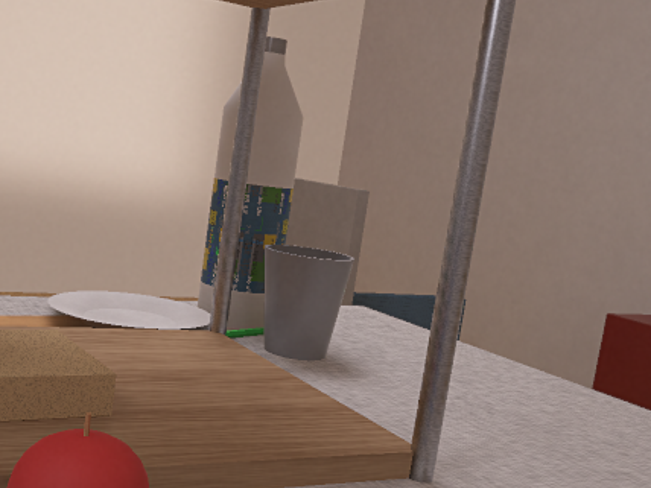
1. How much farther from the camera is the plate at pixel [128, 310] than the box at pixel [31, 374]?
16.4 inches
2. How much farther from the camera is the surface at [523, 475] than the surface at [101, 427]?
3.9 inches
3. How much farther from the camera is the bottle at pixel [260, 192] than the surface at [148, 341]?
7.1 inches
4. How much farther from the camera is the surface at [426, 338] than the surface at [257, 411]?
17.8 inches
